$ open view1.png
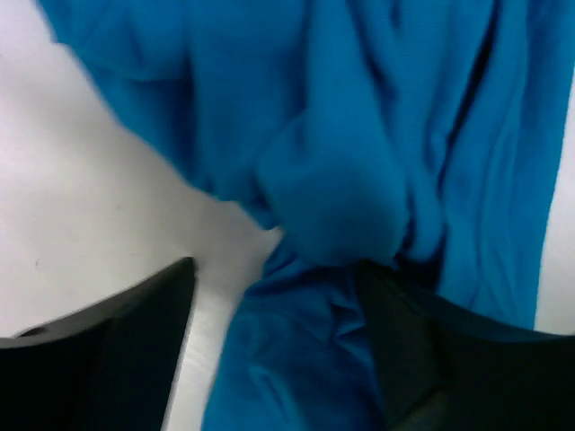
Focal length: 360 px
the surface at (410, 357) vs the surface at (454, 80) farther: surface at (454, 80)
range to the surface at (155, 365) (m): 0.106
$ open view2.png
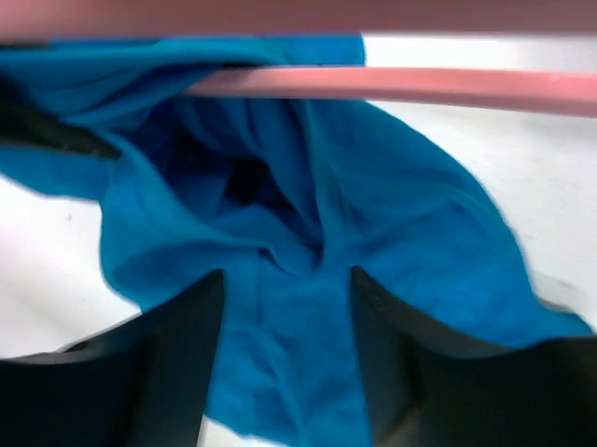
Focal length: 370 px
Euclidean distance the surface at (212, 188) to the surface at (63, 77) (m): 0.122
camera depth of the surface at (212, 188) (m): 0.215
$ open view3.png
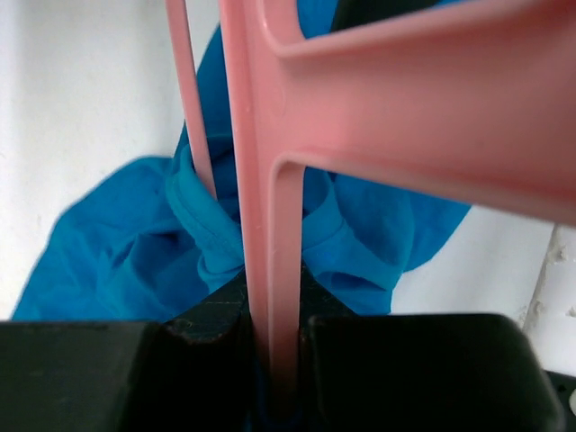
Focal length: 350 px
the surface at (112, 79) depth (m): 0.297
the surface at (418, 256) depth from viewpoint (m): 0.268
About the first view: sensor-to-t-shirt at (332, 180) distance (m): 0.107
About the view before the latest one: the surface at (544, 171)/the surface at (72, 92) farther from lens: surface at (544, 171)
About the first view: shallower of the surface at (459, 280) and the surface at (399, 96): surface at (399, 96)
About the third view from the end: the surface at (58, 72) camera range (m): 0.130
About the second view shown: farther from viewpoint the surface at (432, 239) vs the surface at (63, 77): surface at (432, 239)
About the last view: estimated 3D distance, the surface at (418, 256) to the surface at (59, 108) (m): 0.329
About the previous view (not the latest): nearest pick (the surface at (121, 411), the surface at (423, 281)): surface at (121, 411)
